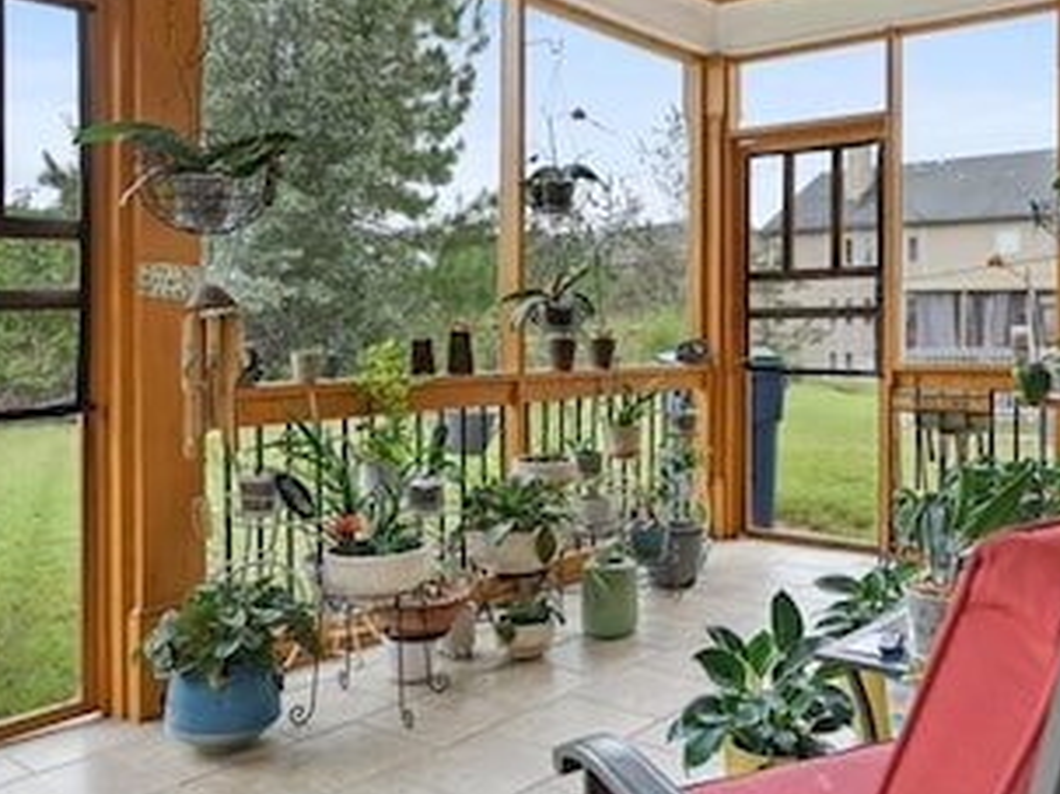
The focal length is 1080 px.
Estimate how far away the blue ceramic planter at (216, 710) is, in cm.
306.6
